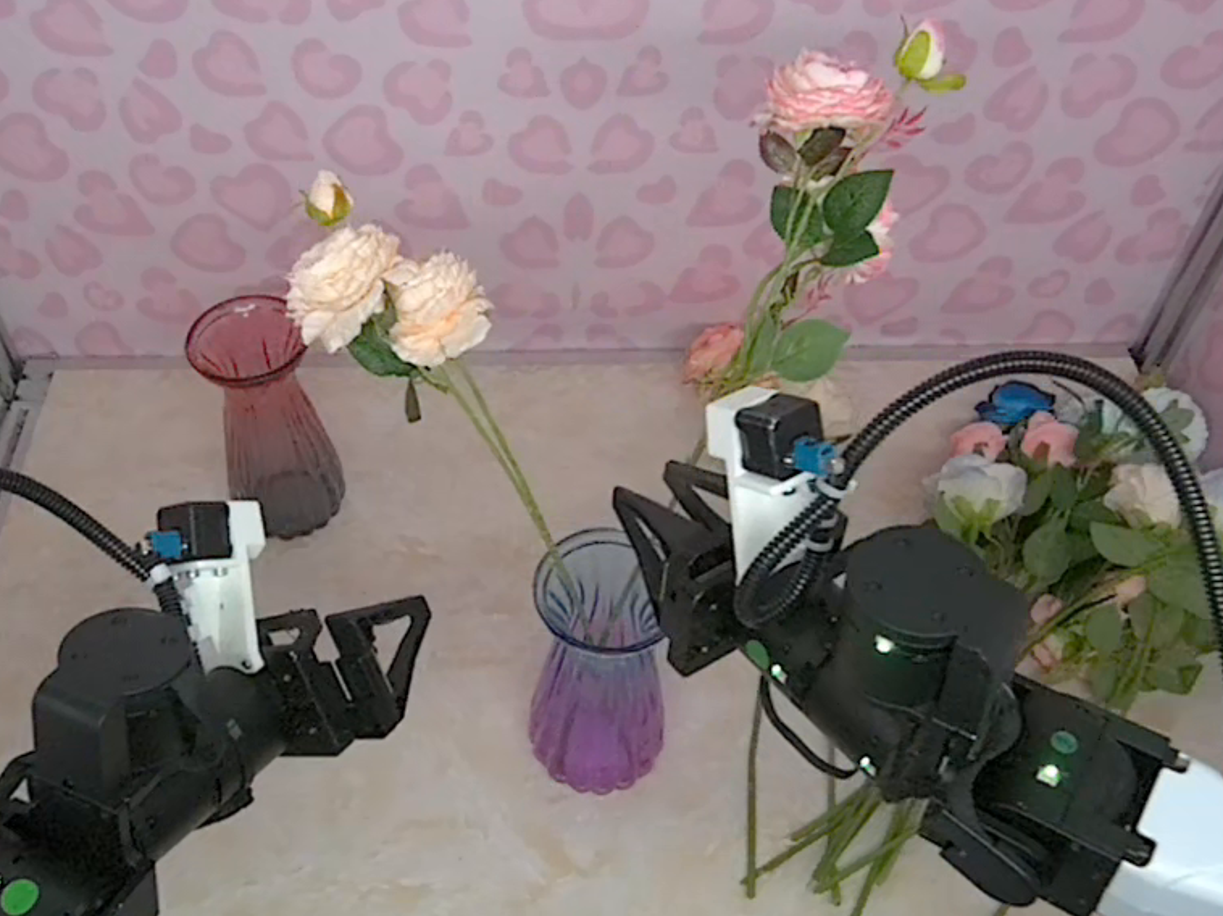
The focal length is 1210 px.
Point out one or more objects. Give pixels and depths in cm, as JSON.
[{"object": "peach carnation flower stem", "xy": [407, 320], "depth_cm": 70.5}]
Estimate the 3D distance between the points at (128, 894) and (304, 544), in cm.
57.7
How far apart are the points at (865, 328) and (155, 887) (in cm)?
94.9
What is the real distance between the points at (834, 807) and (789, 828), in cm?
3.9
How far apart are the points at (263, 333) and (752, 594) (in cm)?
56.8
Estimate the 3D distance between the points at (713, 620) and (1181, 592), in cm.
59.5
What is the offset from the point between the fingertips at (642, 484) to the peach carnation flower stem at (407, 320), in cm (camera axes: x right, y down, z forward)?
-13.4, -9.5, 3.7
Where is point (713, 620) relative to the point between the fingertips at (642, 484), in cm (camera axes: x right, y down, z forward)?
2.6, 6.4, -8.1
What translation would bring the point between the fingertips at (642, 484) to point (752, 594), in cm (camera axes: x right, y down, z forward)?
3.6, 4.7, -12.6
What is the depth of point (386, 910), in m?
0.88
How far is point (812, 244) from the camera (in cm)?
71.6
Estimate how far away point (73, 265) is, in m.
1.18
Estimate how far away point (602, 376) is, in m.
1.23
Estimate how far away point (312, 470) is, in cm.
104.3
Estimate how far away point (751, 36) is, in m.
1.00
